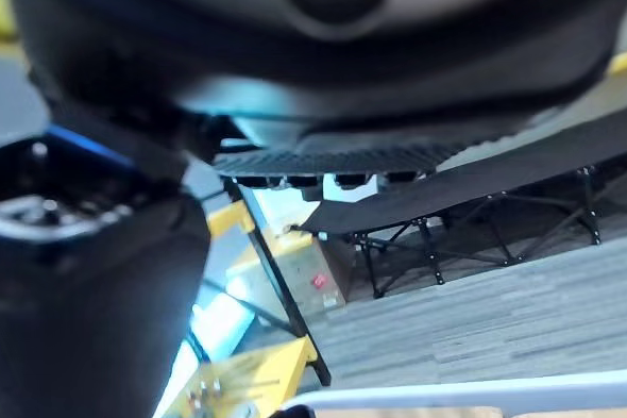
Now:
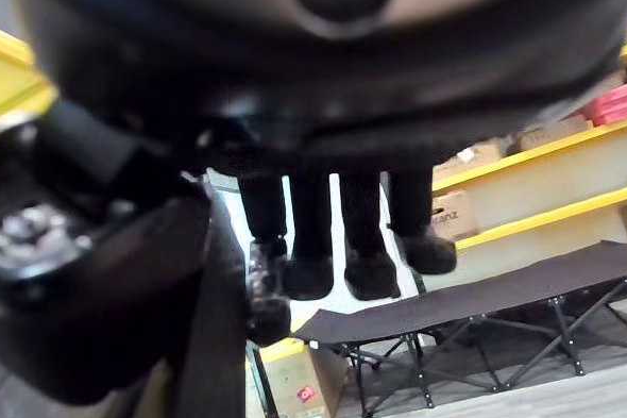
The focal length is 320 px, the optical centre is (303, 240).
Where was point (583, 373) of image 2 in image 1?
[599, 242]
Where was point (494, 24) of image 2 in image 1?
on the gripper
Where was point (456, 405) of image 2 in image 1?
[467, 280]
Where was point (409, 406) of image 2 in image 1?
[420, 284]
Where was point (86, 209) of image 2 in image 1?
moved
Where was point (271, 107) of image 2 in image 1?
moved
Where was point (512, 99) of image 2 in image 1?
on the gripper
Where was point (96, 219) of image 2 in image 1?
moved
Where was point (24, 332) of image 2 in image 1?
on the gripper
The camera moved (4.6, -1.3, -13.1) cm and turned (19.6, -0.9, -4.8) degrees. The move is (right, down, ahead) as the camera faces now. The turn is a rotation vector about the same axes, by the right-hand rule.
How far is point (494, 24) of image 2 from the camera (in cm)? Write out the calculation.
In image 1: it moves with the camera, so can't triangulate
Depth ~ 4.3 cm
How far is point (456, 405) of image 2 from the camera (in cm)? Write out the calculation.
In image 1: (467, 280)
Lens distortion: small
Without the rotation = (467, 280) rotated by (-19.6, 0.9, 4.8) degrees = (484, 419)
Shift in x = 484 - 456 = 28 px
Pixels from centre = 484 - 303 = 181 px
Depth = (focal length * move right - pixels from centre * move ahead) / shift = (320 * 4.6 - 181 * (-13.1)) / 28 = (1472 - (-2371.1)) / 28 = 3843.1 / 28 = 137.3 cm
